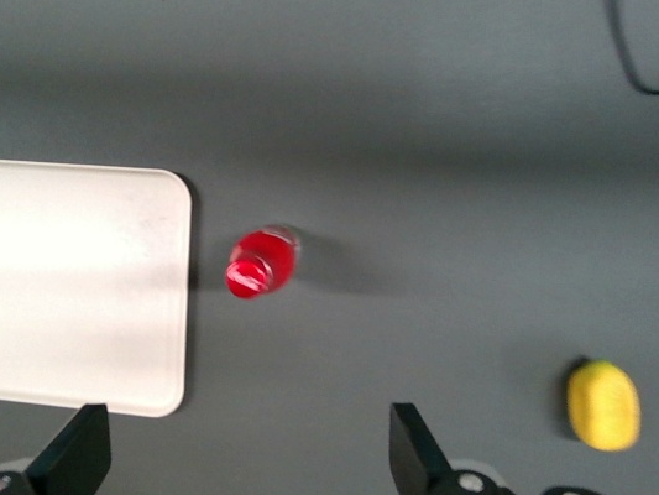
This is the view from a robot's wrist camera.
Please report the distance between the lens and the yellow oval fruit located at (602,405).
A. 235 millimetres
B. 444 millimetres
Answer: B
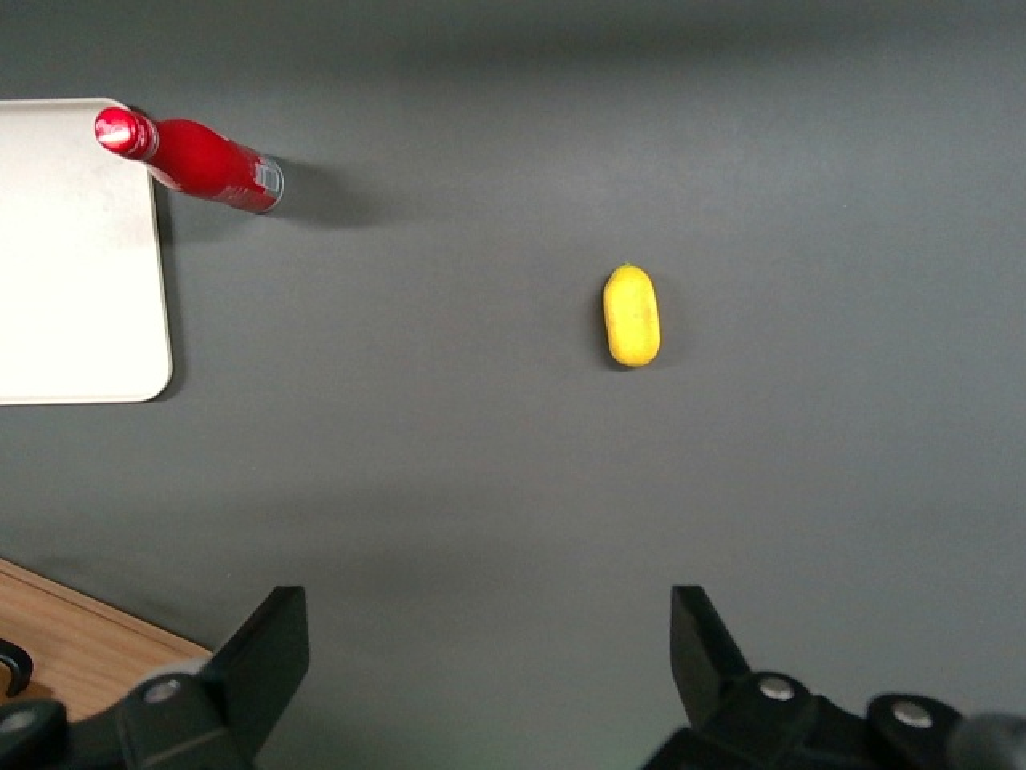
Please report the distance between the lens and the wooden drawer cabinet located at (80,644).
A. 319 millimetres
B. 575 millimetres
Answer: B
